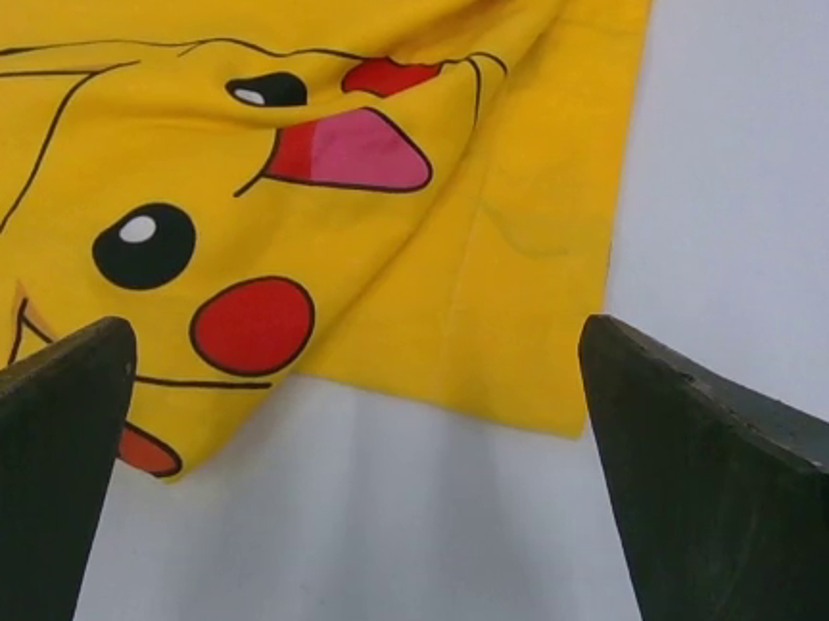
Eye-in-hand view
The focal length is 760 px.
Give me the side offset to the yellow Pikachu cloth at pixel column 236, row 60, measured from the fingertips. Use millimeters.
44 mm to the left

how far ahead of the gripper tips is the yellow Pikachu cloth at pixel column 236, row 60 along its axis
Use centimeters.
13.6 cm

